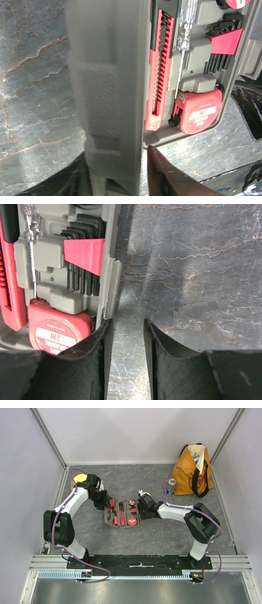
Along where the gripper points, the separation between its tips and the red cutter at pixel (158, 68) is 9.7 centimetres.
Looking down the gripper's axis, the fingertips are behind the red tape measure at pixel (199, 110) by 9.9 centimetres.
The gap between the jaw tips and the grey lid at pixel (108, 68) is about 7.7 centimetres.
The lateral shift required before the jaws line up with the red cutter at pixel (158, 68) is 3.5 centimetres right.
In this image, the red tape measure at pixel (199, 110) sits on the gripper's right.
